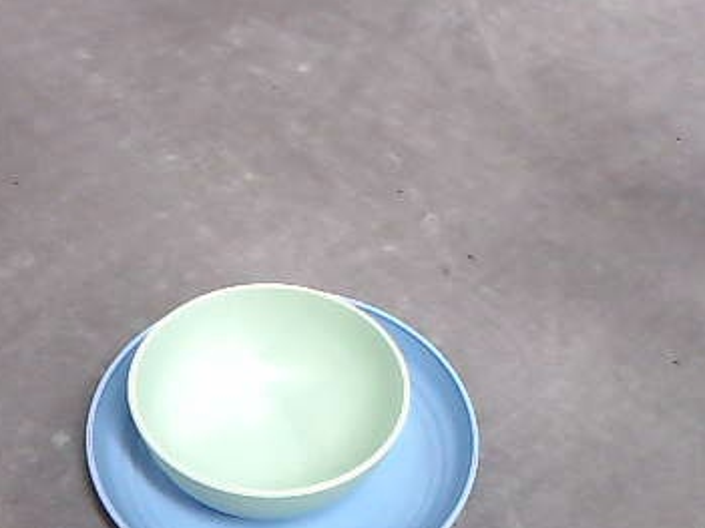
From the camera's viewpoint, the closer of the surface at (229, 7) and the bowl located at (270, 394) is the bowl located at (270, 394).
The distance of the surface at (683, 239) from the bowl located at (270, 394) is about 0.328 metres.
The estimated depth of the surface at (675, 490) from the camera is 0.483 metres.
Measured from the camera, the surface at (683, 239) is 0.651 metres away.
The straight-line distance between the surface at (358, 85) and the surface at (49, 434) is 0.410 metres.
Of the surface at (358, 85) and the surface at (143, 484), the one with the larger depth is the surface at (358, 85).
